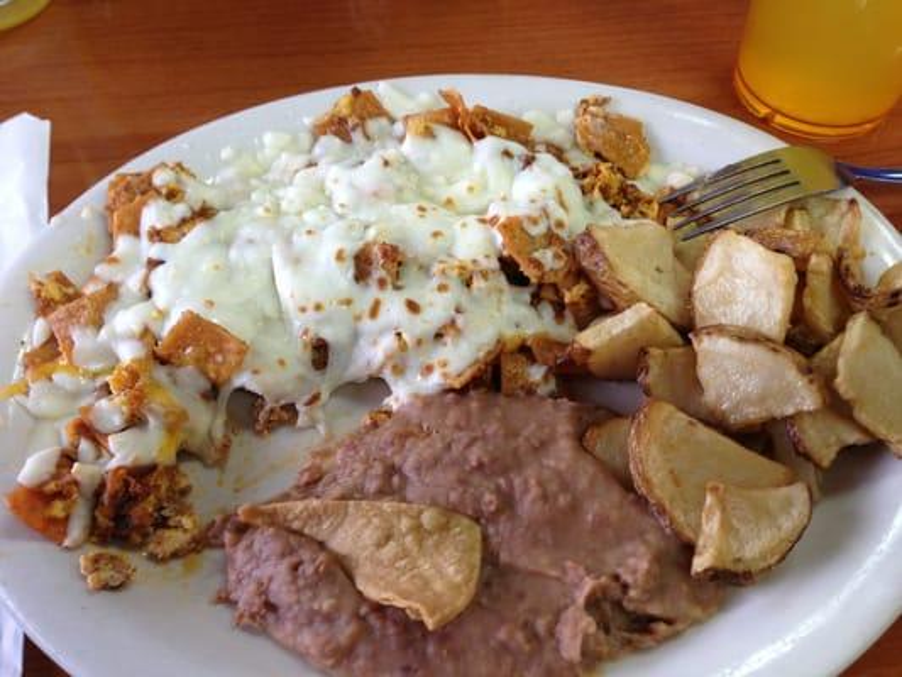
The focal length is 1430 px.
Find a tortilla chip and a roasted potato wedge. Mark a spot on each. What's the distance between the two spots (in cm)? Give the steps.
Tortilla chip: at (391, 550), depth ~ 43.2 cm
Roasted potato wedge: at (689, 466), depth ~ 43.7 cm
Gap across the image ~ 9.4 cm
Depth gap = 43.7 - 43.2 = 0.5 cm
Total distance = sqrt(gap across the image**2 + depth gap**2) = sqrt(9.4**2 + 0.5**2) = 9.4 cm
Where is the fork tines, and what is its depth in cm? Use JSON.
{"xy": [735, 193], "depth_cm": 51.9}
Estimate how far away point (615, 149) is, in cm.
54.0
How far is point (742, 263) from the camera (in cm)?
47.2
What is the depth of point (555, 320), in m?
0.495
